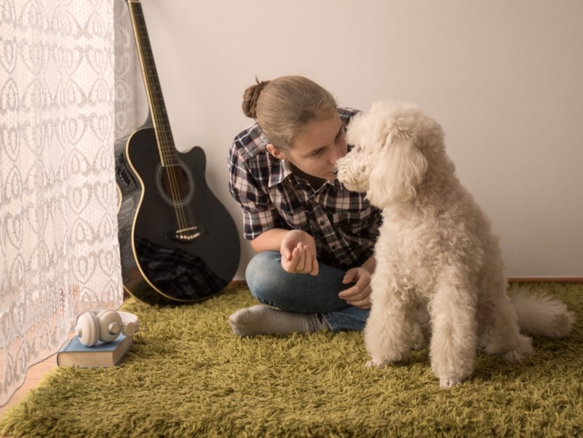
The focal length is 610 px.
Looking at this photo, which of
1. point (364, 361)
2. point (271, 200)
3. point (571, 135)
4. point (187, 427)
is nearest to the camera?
point (187, 427)

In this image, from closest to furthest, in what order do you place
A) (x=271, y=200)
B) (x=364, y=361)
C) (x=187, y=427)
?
(x=187, y=427) → (x=364, y=361) → (x=271, y=200)

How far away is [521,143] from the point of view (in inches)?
97.7

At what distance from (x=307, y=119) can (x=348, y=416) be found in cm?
80

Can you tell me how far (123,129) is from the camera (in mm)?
2594

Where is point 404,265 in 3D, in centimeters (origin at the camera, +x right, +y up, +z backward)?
(29, -12, -159)

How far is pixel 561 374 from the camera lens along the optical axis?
5.21 ft

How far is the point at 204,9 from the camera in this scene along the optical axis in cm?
253

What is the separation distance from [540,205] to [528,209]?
0.05 meters

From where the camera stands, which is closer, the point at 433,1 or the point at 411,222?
the point at 411,222

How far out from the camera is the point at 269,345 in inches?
74.1

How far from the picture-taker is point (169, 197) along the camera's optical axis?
7.87 feet

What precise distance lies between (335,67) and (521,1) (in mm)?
753

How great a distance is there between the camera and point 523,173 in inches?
98.6

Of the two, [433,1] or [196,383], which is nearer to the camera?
[196,383]

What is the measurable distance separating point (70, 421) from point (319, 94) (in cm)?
107

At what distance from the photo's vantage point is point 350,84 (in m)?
2.52

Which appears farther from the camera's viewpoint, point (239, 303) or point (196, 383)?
point (239, 303)

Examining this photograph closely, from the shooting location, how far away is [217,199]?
8.39ft

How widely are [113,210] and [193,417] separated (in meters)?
0.96

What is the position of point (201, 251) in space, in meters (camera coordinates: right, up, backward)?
(-0.36, -0.13, -2.43)

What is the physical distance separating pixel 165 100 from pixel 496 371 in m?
1.73

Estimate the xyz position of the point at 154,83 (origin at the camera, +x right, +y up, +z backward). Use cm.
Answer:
(-55, 54, -243)
